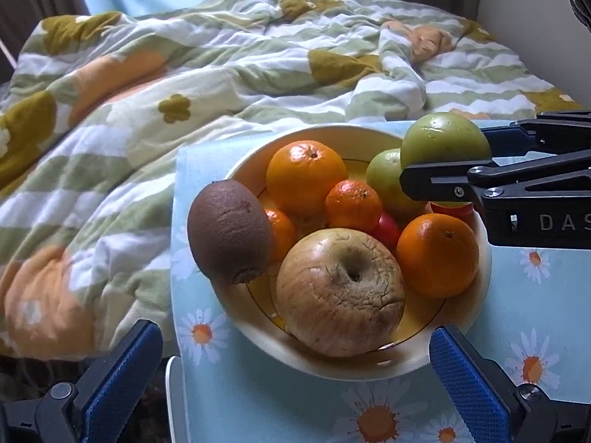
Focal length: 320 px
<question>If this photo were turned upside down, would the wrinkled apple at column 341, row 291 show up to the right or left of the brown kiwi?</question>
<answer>Left</answer>
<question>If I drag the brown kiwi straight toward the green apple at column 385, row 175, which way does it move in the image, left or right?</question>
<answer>Right</answer>
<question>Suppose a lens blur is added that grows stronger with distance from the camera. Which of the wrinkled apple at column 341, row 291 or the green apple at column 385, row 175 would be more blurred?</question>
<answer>The green apple</answer>
